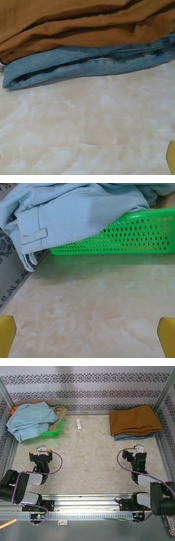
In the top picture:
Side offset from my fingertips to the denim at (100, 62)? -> Right: 1in.
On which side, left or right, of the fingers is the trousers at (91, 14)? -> Right.
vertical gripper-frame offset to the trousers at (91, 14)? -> Up: 2in.
